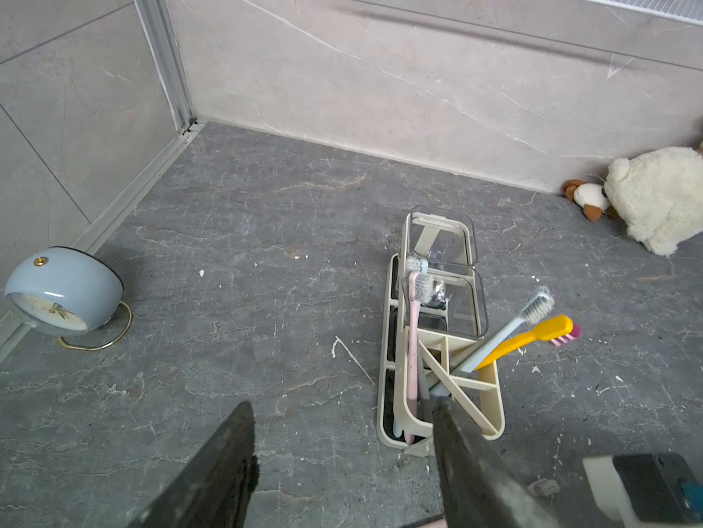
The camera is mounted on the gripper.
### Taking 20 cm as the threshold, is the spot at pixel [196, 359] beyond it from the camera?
yes

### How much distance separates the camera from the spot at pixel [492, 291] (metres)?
0.443 m

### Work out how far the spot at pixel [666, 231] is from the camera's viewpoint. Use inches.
19.6 in

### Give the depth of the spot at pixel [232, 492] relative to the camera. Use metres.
0.072 m

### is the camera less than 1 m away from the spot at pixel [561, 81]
yes

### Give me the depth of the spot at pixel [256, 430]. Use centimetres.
8.8 cm

